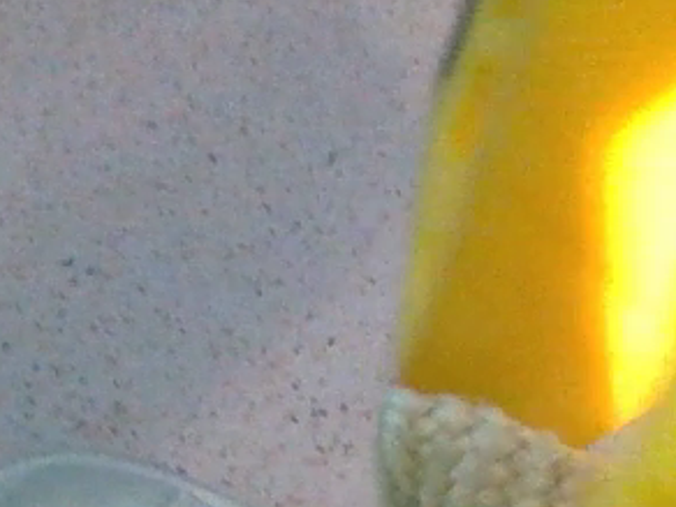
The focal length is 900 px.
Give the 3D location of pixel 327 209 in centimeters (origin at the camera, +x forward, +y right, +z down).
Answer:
(34.7, -0.3, -1.7)

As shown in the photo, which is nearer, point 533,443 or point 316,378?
point 533,443

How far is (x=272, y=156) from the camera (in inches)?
14.43

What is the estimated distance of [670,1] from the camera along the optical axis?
0.235 ft

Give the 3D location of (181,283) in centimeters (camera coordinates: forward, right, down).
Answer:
(31.9, -5.3, 1.0)

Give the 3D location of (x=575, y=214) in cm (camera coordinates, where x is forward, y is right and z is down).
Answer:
(7.4, 2.0, -0.3)

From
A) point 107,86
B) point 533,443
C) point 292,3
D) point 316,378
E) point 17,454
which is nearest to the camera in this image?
point 533,443

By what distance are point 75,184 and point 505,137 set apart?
29.9 centimetres

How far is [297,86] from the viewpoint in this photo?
0.397 meters

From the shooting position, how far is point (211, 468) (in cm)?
27.0

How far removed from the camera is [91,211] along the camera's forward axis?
1.118ft

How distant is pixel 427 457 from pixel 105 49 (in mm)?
373

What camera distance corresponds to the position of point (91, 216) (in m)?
0.339

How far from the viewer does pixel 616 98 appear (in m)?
0.073

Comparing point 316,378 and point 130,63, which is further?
point 130,63

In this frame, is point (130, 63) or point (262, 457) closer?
point (262, 457)

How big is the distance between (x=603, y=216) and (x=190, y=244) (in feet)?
0.878

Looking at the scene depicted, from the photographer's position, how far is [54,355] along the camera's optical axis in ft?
0.972

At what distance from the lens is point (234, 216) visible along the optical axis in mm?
342

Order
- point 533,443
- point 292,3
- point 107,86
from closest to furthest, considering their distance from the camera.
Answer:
point 533,443
point 107,86
point 292,3

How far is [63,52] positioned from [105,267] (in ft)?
0.430

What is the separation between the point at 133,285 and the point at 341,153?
102 mm

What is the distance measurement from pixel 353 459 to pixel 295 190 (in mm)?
120
